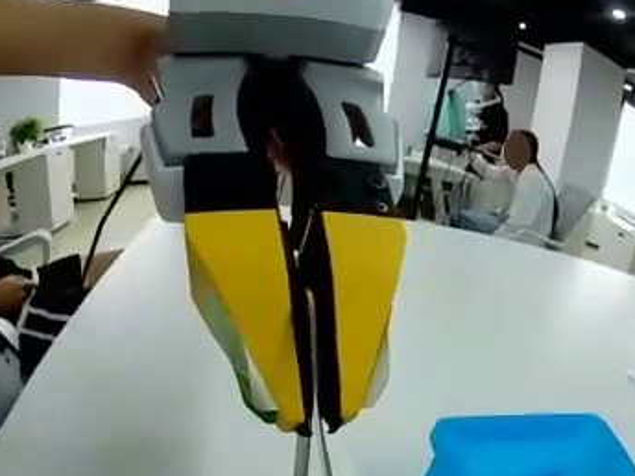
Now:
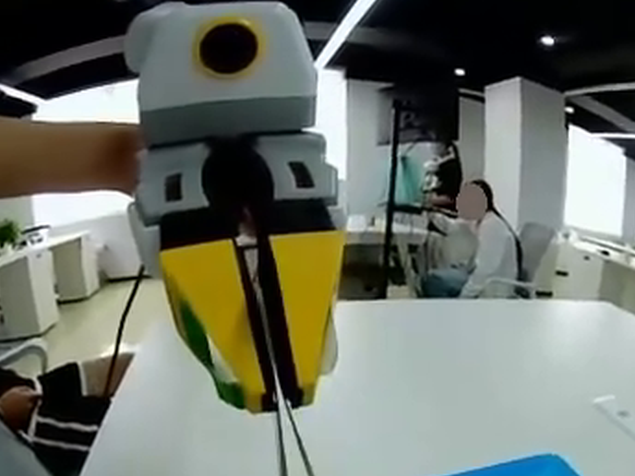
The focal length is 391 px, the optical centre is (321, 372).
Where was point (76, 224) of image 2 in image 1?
[102, 124]
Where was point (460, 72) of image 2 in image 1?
[522, 26]
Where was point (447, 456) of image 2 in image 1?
[468, 395]
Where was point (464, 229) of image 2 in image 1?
[502, 177]
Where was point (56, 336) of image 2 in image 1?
[67, 233]
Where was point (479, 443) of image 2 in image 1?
[505, 387]
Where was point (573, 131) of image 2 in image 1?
[627, 109]
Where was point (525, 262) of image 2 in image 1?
[559, 222]
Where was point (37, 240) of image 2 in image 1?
[60, 139]
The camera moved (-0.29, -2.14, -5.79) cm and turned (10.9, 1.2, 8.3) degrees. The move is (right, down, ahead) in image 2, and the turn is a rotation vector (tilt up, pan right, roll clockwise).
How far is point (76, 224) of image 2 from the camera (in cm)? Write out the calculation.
In image 1: (102, 124)
Lens distortion: too large to triangulate
Depth: about 361.0 cm
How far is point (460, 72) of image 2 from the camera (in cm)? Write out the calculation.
In image 1: (522, 26)
Lens distortion: too large to triangulate
Depth: about 317.4 cm
